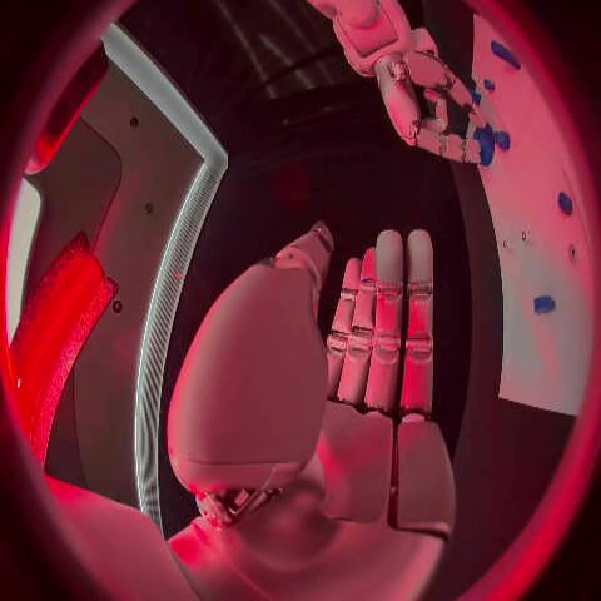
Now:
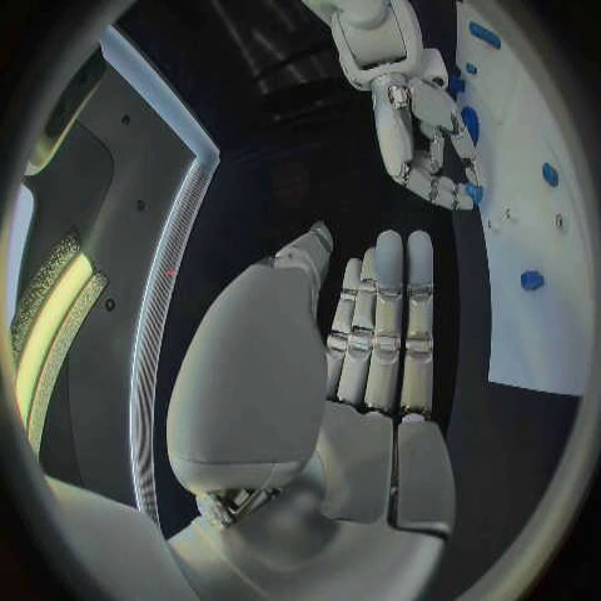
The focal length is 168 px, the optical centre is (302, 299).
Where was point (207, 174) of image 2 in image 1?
[215, 178]
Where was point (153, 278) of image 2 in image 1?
[160, 282]
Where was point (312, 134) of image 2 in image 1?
[320, 140]
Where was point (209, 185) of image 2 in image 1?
[218, 189]
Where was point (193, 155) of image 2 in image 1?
[201, 159]
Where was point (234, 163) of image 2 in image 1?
[242, 167]
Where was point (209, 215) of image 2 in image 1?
[217, 219]
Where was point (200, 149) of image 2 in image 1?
[209, 153]
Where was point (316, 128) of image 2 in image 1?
[324, 133]
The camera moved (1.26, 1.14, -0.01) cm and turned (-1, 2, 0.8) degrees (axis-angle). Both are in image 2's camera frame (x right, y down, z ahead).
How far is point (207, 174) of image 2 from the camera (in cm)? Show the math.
Match in image 1: (215, 178)
Lens distortion: too large to triangulate
Estimated depth ≈ 136.7 cm
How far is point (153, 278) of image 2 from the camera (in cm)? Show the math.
Match in image 1: (160, 282)
Lens distortion: too large to triangulate
Estimated depth ≈ 111.6 cm
